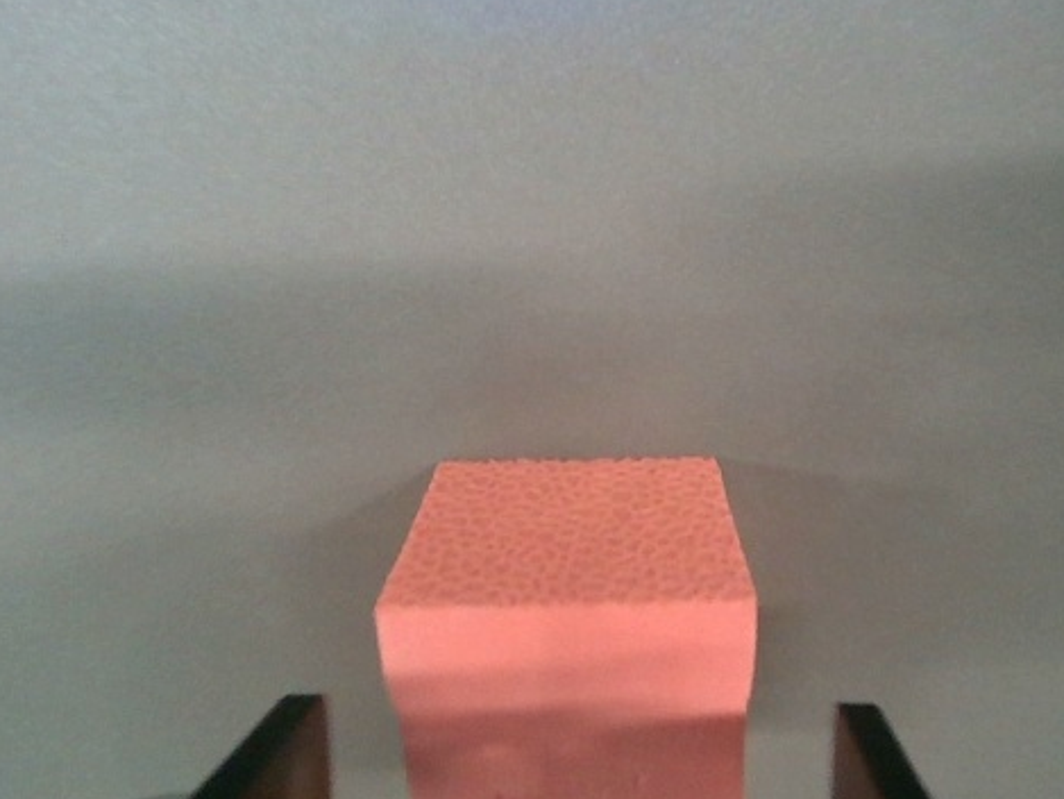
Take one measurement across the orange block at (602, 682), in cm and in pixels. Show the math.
Real size ~ 5.7 cm
Endpoints: (385, 687), (755, 679)
Apparent size = sqrt((755 - 385)**2 + (687 - 679)**2) = 370 px
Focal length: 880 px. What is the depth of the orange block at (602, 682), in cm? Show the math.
Depth = focal length * real size / apparent size = 880 * 5.7 / 370 = 13.6 cm
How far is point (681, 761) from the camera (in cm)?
14.2
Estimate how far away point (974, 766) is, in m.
0.218
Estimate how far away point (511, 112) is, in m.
0.160
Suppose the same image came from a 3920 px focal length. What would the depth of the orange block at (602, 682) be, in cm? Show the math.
Depth = focal length * real size / apparent size = 3920 * 5.7 / 370 = 60.4 cm
